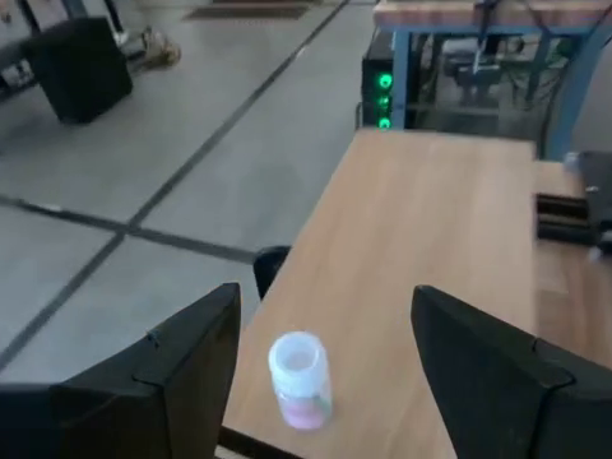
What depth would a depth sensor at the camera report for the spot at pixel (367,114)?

2.11 m

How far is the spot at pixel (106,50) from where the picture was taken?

2.98 m

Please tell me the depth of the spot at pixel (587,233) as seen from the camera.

0.52 m

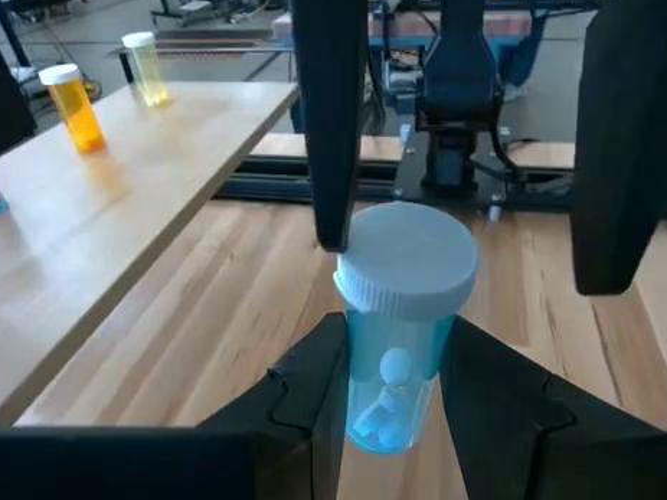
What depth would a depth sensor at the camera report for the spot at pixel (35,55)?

4.02 m

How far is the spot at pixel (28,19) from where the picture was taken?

4.30 m

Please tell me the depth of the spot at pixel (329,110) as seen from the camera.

0.07 m

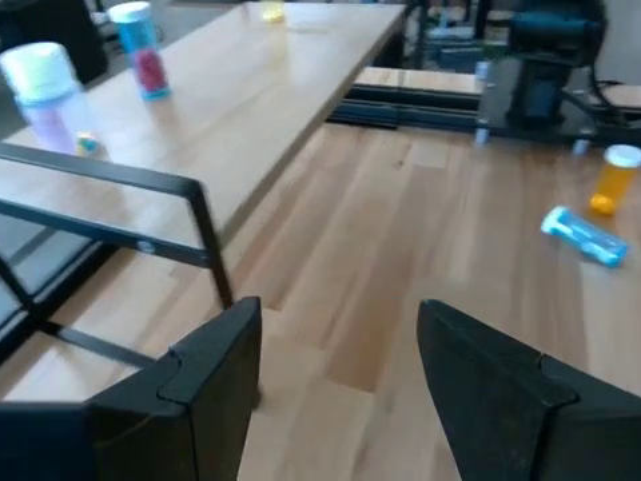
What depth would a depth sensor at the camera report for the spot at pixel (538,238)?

0.39 m

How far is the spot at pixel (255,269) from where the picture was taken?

0.39 m

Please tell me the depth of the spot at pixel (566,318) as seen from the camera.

0.33 m

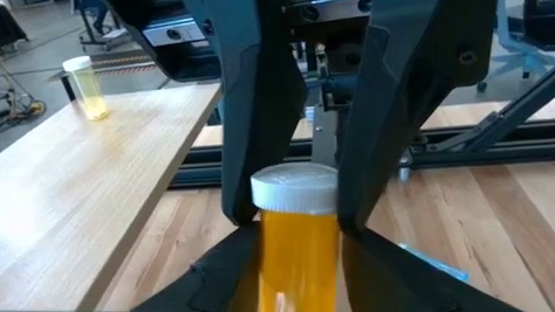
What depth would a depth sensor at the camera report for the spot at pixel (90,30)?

4.98 m

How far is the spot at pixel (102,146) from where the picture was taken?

0.34 m

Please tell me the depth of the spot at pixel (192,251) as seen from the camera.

0.42 m

